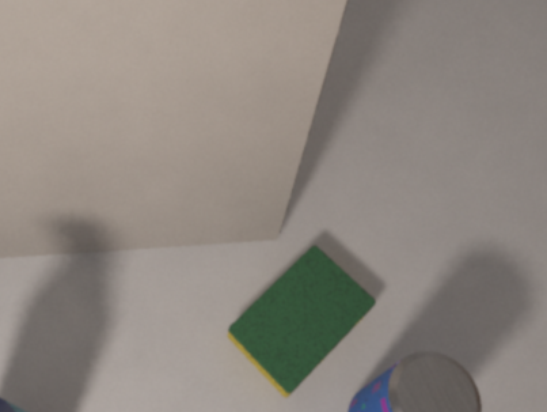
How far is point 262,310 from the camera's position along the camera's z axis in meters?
0.539

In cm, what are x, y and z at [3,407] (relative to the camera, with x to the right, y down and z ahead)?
(-15.7, 11.7, 38.5)

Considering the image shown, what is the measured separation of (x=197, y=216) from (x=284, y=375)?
0.134 metres

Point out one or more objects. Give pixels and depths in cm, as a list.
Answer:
- sponge (300,320): 54.0 cm
- can (416,408): 41.8 cm

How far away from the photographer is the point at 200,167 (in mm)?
444

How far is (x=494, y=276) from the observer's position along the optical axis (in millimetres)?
600

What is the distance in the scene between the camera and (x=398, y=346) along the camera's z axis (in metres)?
0.569

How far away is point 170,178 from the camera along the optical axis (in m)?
0.454

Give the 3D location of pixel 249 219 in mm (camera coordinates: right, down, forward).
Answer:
(-20, 10, 541)

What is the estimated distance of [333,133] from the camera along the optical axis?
639 mm

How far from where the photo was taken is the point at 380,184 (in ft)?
2.045

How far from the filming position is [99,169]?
42.8cm
